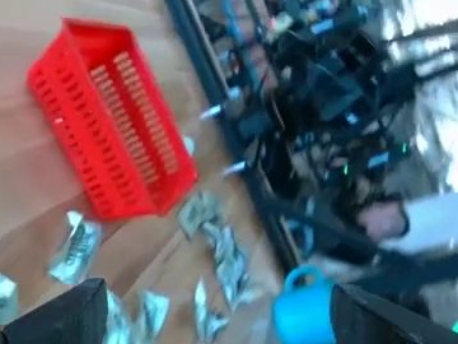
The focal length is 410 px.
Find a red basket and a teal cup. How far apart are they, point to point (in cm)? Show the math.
Red basket: pixel (89, 80), depth ≈ 28.8 cm
Teal cup: pixel (302, 308), depth ≈ 64.5 cm
Difference across the image ≈ 33.5 cm
Depth difference = 64.5 - 28.8 = 35.7 cm
Distance = √(difference across the image² + depth difference²) = √(33.5² + 35.7²) = 49.0 cm
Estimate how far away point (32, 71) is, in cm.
30.6
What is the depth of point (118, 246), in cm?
35.3
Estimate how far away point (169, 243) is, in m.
0.436
